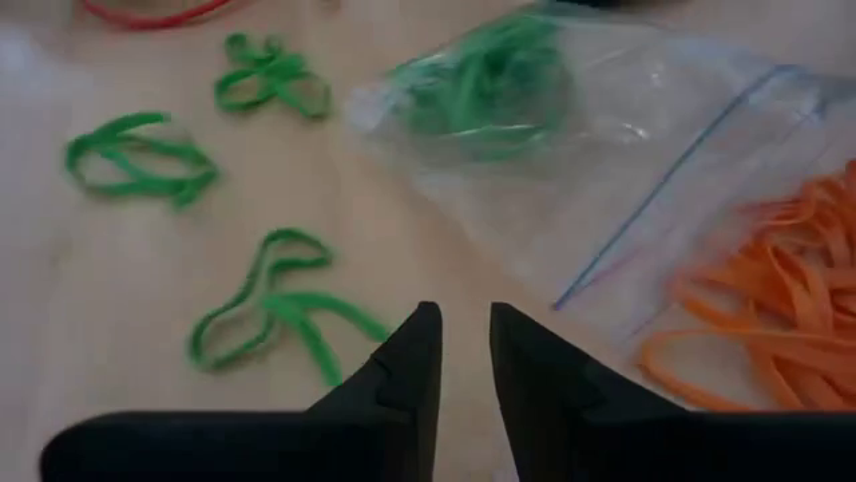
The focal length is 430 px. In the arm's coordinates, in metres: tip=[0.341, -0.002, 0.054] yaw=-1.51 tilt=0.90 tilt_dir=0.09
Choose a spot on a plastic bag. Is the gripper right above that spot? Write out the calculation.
Plastic bag: at (700, 127)
Where the gripper would land: (466, 377)
Error right in the picture ≈ 0.122 m
Error up in the picture ≈ 0.121 m
Picture right, in the arm's axes = (cos(yaw), sin(yaw)) = (cos(-1.51), sin(-1.51)) = (0.061, -0.998)
Picture up, in the arm's axes = (-sin(yaw), cos(yaw)) = (0.998, 0.061)
Move = error right × picture right + error up × picture up = 0.122 × (0.061, -0.998) + 0.121 × (0.998, 0.061) = (0.128, -0.114) m
Goal = tip + move = (0.341, -0.002) + (0.128, -0.114) = (0.469, -0.116) m
Length of the move = √(0.128² + (-0.114)²) = 0.171 m
Lined up (within 0.02 m)? 0.171 ≥ 0.02, so no
